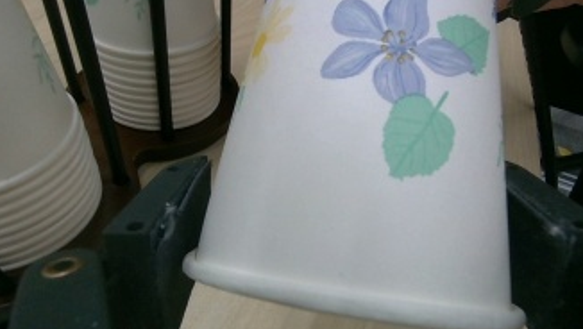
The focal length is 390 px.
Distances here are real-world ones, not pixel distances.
direct distance the point at (455, 131)–the point at (313, 38) ... 26 mm.
straight-line distance the point at (558, 308) to the point at (410, 31) ... 54 mm.
the point at (313, 38) camera range ... 61 mm.
the point at (90, 283) depth from viewpoint ... 59 mm.
depth reading for the point at (410, 31) ... 59 mm.
range to the point at (455, 131) ... 57 mm.
farther one between the point at (558, 308) and the point at (249, 303) ... The point at (249, 303).
the point at (378, 18) z-depth ... 60 mm.
